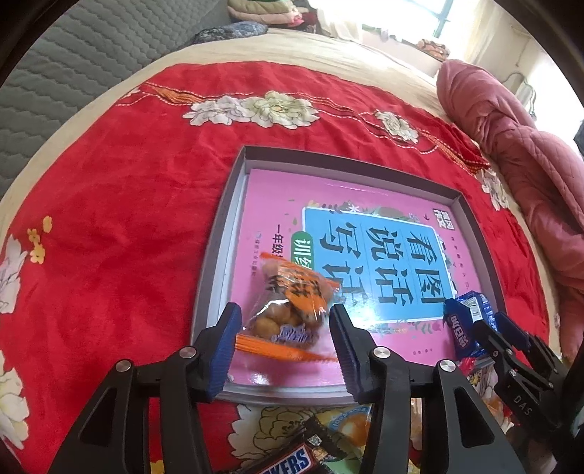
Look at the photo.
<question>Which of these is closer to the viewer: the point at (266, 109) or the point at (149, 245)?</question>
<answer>The point at (149, 245) is closer to the camera.</answer>
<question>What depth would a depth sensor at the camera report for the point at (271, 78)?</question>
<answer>Its depth is about 390 mm.</answer>
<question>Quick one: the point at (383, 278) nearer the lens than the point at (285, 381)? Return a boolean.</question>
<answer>false</answer>
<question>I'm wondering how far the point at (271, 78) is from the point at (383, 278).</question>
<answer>About 437 mm.</answer>
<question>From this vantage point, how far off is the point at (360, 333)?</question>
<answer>The point at (360, 333) sits about 87 mm away.</answer>
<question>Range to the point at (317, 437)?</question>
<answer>Depth: 111 mm.</answer>
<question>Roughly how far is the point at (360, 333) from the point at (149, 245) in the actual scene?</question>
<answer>Around 176 mm.</answer>
